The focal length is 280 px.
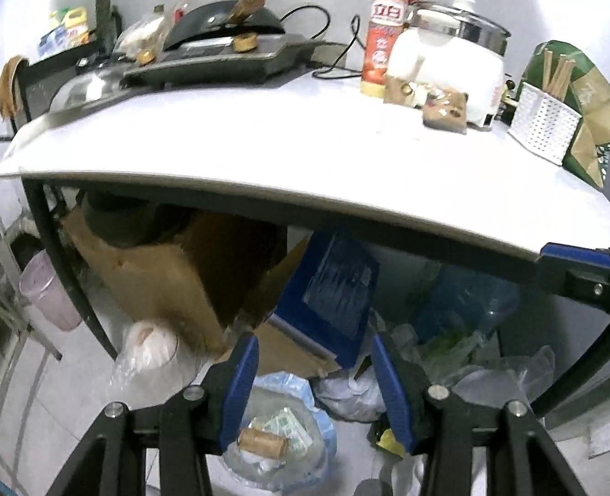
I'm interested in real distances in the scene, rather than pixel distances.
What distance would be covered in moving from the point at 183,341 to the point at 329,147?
66.6 centimetres

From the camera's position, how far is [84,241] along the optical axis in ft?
1.721

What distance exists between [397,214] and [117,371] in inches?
27.41

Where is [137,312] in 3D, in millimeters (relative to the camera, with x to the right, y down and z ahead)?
(-551, 203, 780)

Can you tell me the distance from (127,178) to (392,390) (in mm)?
246

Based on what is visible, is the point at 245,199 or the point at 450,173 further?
the point at 450,173

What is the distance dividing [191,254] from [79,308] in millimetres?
386

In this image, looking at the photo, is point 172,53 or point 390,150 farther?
point 172,53

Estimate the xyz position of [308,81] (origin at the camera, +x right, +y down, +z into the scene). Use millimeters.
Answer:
(5, -311, 456)

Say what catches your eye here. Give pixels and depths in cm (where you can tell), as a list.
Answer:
- wok [207, 22]
- brown roll [263, 446]: 48.8 cm
- blue liner [325, 430]: 42.5 cm
- white table [272, 147]: 22.8 cm
- white chopstick basket [541, 120]
- dish-soap bottle [384, 28]

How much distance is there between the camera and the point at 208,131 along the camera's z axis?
25.6cm

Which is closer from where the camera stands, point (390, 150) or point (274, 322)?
point (390, 150)

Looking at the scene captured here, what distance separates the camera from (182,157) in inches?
8.45

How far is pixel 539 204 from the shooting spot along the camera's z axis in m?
0.209

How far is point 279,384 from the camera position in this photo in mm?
494

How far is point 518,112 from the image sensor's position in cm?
35.7

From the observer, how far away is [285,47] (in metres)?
0.377

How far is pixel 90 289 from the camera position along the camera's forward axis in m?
0.942
